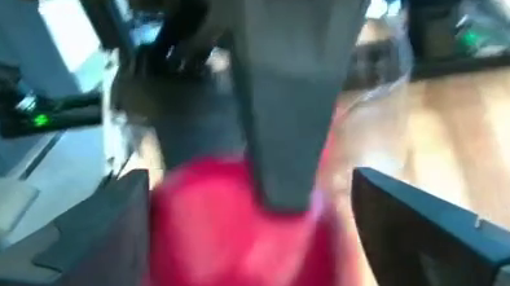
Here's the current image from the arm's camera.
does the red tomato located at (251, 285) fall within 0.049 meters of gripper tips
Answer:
yes
